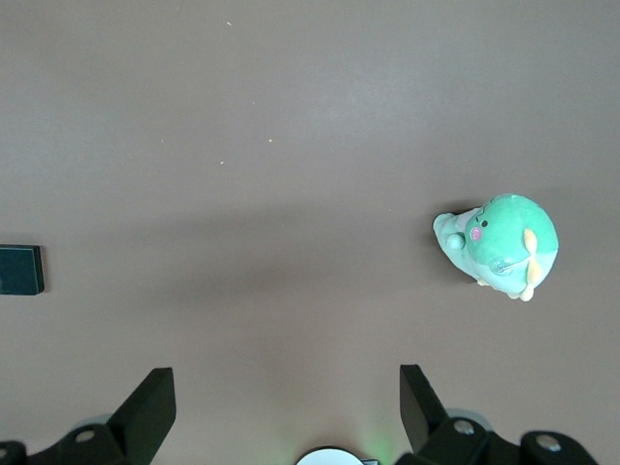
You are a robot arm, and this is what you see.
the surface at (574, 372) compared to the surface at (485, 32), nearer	the surface at (485, 32)
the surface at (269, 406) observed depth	70 cm
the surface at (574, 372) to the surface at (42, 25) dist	103 cm
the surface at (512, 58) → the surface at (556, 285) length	37 cm
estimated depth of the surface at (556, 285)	63 cm
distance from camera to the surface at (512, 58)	56 cm
